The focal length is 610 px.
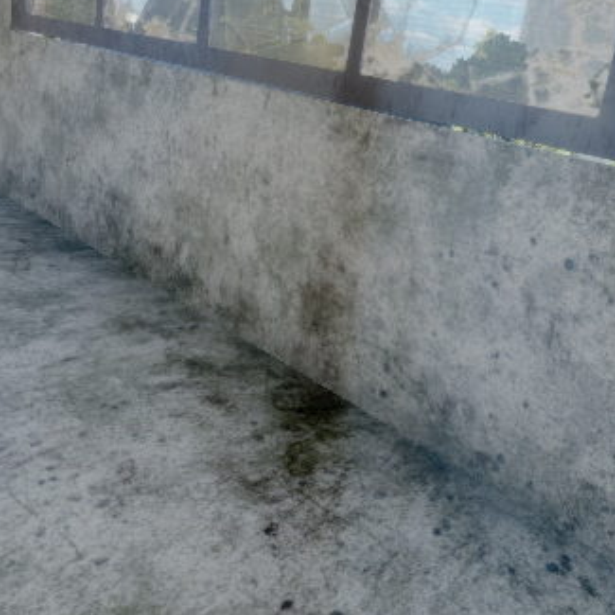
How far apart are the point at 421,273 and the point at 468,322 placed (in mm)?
177

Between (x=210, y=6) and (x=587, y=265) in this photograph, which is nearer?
(x=587, y=265)

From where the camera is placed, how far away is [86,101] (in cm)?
263

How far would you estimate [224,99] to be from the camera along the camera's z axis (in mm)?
1976

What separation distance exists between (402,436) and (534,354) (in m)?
0.46

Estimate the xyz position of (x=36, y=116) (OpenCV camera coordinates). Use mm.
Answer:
(-1209, -896, 2968)

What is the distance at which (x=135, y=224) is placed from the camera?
2472 mm

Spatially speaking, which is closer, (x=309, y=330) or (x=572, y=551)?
(x=572, y=551)

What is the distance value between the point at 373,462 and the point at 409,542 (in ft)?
0.86

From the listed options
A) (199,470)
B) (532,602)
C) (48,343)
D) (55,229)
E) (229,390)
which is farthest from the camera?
(55,229)

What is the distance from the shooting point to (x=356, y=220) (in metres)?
1.64

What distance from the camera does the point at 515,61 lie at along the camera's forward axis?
21.3m

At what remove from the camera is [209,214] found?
2122mm

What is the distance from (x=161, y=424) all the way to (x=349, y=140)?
2.78 feet

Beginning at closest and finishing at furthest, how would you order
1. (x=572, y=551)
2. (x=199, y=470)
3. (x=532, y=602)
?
(x=532, y=602) < (x=572, y=551) < (x=199, y=470)

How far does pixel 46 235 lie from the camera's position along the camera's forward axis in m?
2.81

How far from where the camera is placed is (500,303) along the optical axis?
1.35 metres

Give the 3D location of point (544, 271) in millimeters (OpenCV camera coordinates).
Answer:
(519, -78, 1260)

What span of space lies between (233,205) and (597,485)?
1.35 meters

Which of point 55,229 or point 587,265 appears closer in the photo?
point 587,265

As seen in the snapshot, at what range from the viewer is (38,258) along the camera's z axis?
254 centimetres

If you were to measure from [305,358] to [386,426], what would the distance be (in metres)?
0.34

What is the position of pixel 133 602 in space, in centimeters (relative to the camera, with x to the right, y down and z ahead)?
(-26, 46, 111)
